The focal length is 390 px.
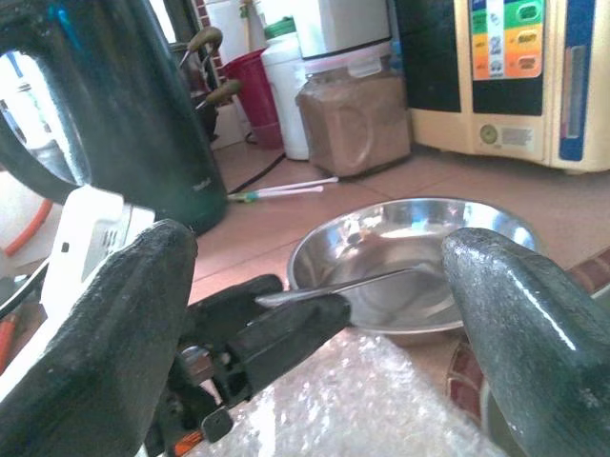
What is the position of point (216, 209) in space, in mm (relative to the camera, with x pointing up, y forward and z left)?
(14, 450, 101)

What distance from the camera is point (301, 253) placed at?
290 millimetres

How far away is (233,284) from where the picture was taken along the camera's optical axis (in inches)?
12.92

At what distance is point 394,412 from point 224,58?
0.80 metres

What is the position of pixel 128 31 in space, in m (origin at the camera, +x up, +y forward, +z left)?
(0.186, 0.370, 0.170)

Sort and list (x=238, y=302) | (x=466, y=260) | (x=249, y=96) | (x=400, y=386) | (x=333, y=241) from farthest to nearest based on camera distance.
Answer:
(x=249, y=96) > (x=333, y=241) > (x=238, y=302) > (x=400, y=386) > (x=466, y=260)

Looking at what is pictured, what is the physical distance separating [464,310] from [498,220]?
20.2 centimetres

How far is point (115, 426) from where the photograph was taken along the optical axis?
61 mm

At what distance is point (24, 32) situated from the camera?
1.091 feet

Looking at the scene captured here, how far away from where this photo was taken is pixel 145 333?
6.8 centimetres

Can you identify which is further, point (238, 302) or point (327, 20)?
point (327, 20)

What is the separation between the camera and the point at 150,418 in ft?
0.23

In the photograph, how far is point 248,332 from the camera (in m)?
0.15

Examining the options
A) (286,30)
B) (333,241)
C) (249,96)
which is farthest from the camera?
(249,96)

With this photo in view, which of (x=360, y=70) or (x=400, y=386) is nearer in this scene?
(x=400, y=386)

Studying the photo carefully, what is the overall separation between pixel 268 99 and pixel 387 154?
0.28 meters

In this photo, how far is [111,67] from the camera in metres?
0.37

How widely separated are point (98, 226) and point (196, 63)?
0.53 meters

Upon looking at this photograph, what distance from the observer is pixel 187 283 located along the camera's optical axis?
0.305 feet

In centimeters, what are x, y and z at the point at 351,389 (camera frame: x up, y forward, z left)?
(-6.9, 15.4, -2.0)

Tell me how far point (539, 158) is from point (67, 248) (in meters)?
0.36

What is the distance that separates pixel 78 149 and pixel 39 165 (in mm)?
42

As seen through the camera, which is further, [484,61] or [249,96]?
[249,96]
